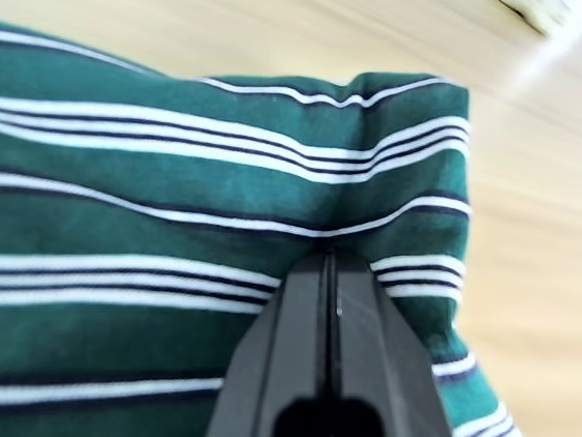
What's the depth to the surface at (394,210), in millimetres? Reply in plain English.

Looking through the camera, the surface at (394,210) is about 88 millimetres away.

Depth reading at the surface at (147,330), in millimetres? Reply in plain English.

The surface at (147,330) is at a depth of 73 millimetres.

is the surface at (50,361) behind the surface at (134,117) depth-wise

nope

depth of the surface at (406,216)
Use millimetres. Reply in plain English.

The distance between the lens and the surface at (406,216) is 84 millimetres.

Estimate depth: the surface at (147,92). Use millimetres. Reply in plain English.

The range from the camera to the surface at (147,92) is 95 millimetres.

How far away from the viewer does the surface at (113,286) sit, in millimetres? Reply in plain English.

The range from the camera to the surface at (113,286) is 74 millimetres.

